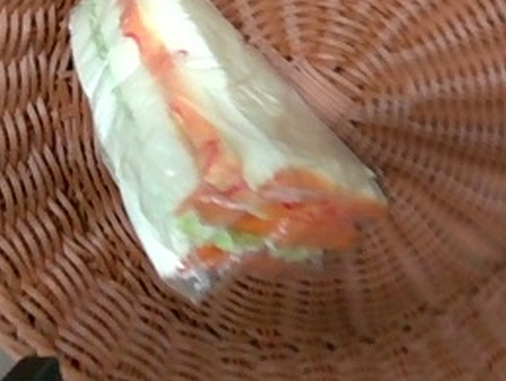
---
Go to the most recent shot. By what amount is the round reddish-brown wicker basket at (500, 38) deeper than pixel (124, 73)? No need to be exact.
around 4 cm
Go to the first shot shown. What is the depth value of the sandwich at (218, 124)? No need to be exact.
around 23 cm
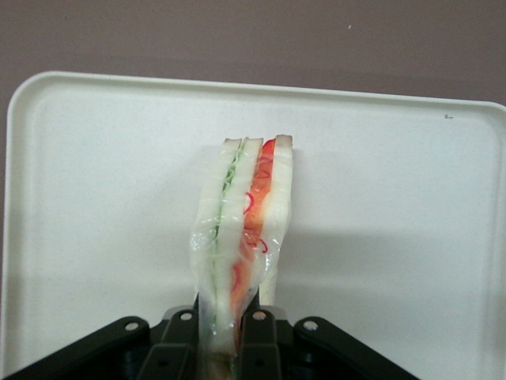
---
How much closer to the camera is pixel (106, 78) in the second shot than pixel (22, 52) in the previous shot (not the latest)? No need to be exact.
10 cm
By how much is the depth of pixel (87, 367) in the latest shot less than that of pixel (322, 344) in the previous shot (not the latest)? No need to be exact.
25 cm
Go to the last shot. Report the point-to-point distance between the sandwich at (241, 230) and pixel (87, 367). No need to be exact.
around 8 cm
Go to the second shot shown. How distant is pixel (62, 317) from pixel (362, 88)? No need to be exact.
around 28 cm
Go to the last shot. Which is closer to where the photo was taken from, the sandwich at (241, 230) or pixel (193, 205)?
the sandwich at (241, 230)
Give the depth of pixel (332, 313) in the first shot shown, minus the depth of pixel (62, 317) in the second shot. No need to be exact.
11 cm
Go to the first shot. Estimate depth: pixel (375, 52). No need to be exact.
around 31 cm
